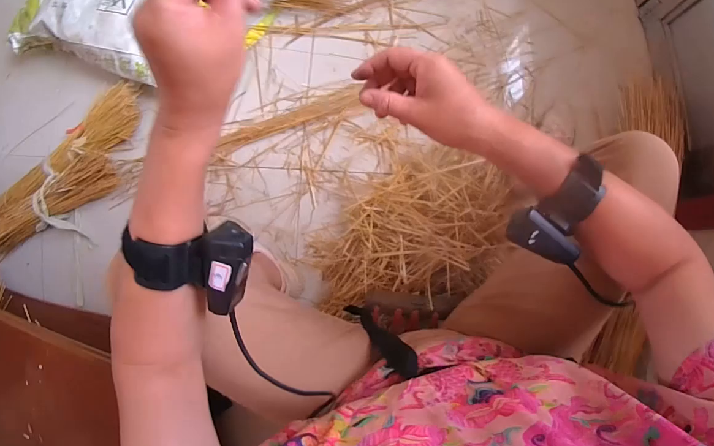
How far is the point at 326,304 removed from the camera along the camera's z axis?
71.8 cm

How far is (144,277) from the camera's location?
0.24 meters

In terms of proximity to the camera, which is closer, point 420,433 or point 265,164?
point 420,433

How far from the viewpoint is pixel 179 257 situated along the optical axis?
0.810ft

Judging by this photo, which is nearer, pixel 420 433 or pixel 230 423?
pixel 420 433

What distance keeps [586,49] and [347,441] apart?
0.96 m

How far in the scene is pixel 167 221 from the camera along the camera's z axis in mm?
231

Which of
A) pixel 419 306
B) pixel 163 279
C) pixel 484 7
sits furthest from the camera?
pixel 484 7

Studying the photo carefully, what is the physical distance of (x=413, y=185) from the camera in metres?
0.70

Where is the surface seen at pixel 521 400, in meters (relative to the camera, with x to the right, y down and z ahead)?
(0.127, 0.146, 0.256)

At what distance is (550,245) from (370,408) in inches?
8.21

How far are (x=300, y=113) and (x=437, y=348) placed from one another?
55.2 centimetres

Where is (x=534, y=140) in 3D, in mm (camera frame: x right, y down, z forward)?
(144, -63, 276)

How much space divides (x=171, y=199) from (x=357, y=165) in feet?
1.84

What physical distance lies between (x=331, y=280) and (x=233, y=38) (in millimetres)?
614

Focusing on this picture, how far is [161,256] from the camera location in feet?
0.78

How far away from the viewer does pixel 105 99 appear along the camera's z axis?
72.0 centimetres

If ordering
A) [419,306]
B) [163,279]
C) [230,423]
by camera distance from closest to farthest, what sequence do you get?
1. [163,279]
2. [419,306]
3. [230,423]

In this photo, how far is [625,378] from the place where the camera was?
23.8 centimetres

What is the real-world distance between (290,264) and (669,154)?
2.217 feet

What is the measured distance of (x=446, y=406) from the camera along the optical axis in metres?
0.30

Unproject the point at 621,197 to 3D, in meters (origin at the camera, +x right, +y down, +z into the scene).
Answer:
(0.219, -0.013, 0.257)
